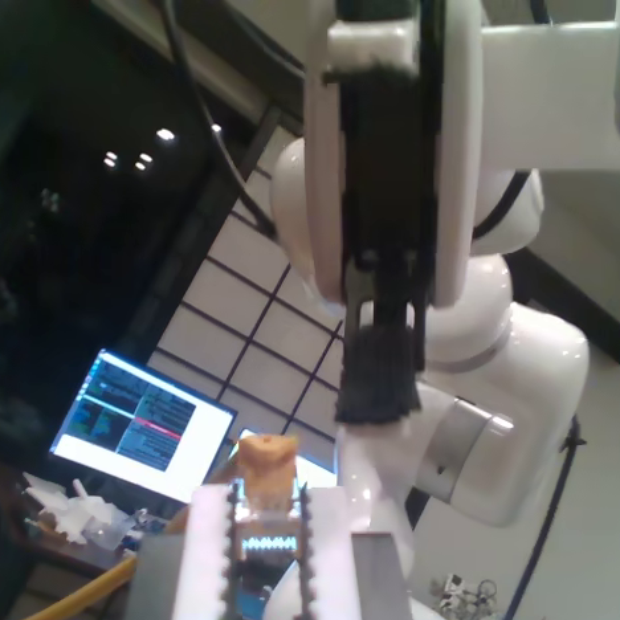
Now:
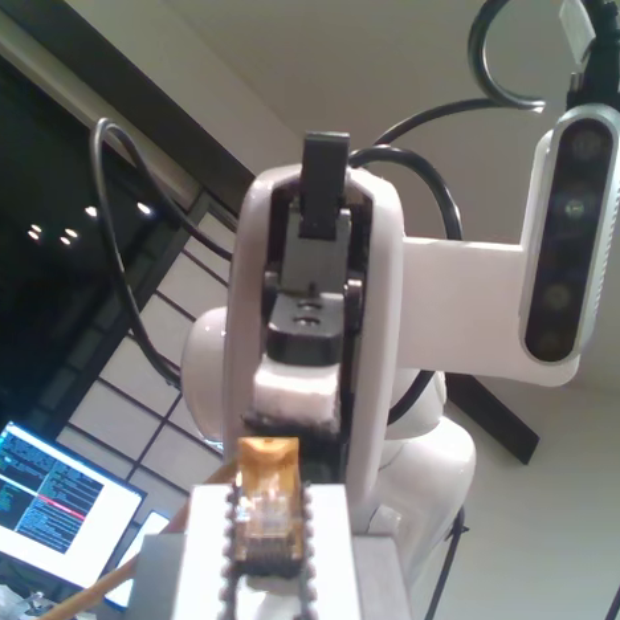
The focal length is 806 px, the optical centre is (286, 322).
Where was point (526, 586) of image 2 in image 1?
out of view
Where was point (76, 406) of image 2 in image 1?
[163, 330]
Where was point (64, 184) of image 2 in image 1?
[133, 109]
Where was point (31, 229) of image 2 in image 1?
[106, 157]
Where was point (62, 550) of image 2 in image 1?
[162, 468]
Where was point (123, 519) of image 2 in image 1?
[217, 437]
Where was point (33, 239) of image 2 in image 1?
[110, 166]
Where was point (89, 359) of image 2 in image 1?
[172, 284]
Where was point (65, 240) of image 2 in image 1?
[140, 165]
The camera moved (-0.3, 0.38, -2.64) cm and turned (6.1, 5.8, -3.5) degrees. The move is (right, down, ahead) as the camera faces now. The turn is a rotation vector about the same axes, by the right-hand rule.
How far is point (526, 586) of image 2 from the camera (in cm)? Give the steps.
Match in image 1: out of view, so can't triangulate
Depth ≈ 298.1 cm
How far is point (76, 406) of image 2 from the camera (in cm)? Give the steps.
Match in image 1: (163, 330)
Lens distortion: small
Without the rotation = (163, 330) rotated by (-6.1, -5.8, 3.5) degrees = (74, 407)
Parallax in x = 74 - 76 = -2 px, too small to triangulate
Depth ≈ 264.0 cm
